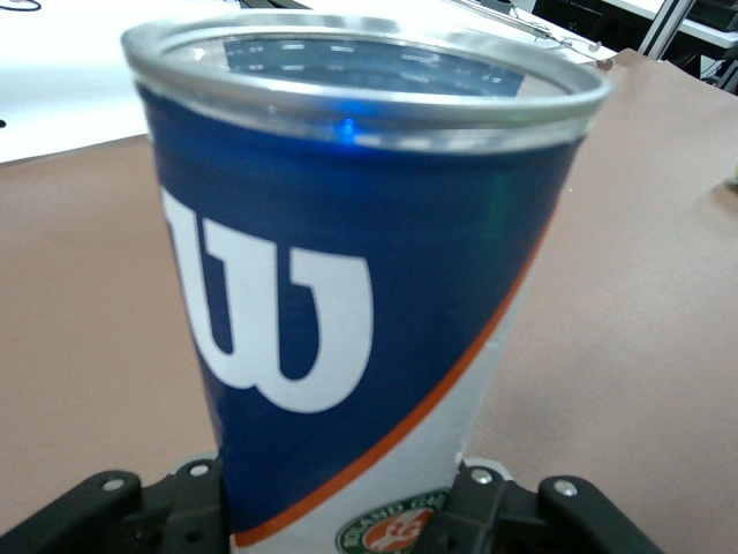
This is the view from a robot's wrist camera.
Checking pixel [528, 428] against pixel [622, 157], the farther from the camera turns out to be pixel [622, 157].
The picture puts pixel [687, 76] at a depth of 93.6 centimeters.
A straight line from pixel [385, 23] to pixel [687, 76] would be 111.7 centimeters long.
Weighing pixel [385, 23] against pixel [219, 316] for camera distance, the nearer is pixel [219, 316].
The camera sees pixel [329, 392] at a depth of 7.9 centimeters.
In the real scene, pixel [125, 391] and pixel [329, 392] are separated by 23.1 centimeters, point to point.
